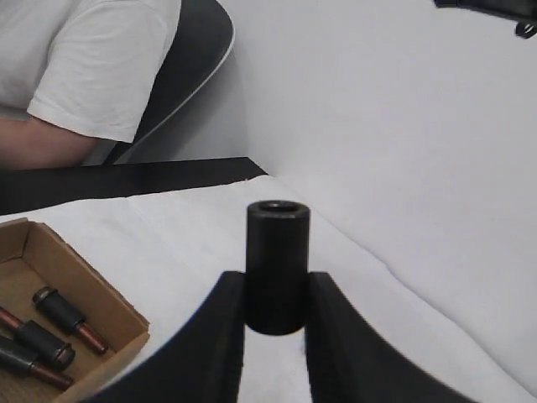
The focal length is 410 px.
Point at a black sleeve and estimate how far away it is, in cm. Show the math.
Location: (277, 264)
Opposite edges: (275, 335), (278, 200)
Size in pixels = √((278 − 275)² + (335 − 200)²) = 135 px
Real size ≈ 3.6 cm
Depth = focal length × real size / size in pixels = 410 × 3.6 / 135 = 10.9 cm
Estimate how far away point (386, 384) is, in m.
0.066
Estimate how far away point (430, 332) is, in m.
0.636
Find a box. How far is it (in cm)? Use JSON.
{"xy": [93, 290], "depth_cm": 34.9}
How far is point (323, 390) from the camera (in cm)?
8.9
